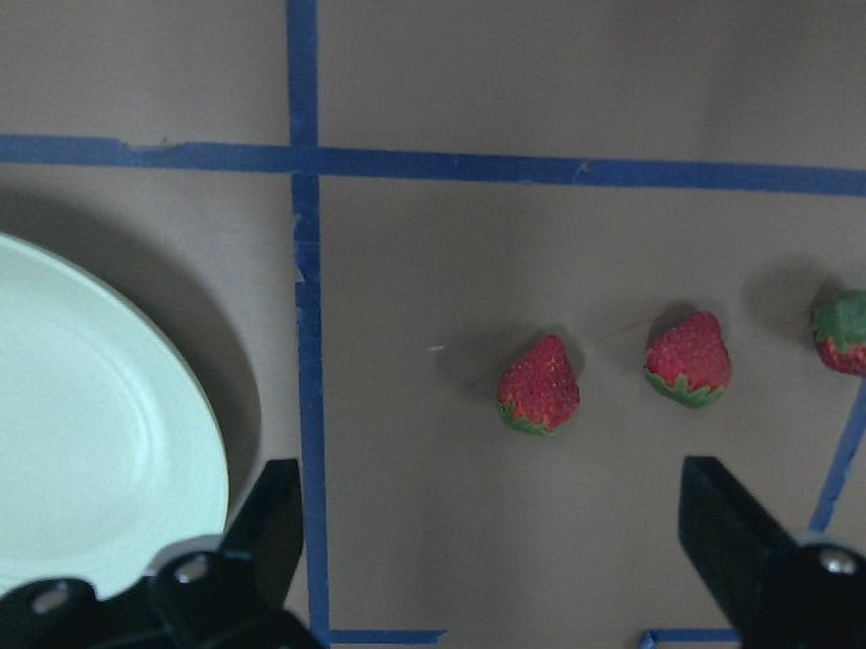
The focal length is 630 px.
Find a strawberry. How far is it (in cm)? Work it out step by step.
Position in the image: (539, 392)
Edges: (508, 423), (569, 362)
Span in the image = √((569 - 508)² + (423 - 362)²) = 86 px
Physical span ≈ 3.3 cm
Distance from the camera = focal length · physical span / span in the image = 630 · 3.3 / 86 = 24.2 cm
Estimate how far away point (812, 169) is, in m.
0.230
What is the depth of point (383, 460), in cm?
27.4
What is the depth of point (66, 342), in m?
0.237
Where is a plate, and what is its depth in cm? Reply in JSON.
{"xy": [112, 456], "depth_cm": 25.9}
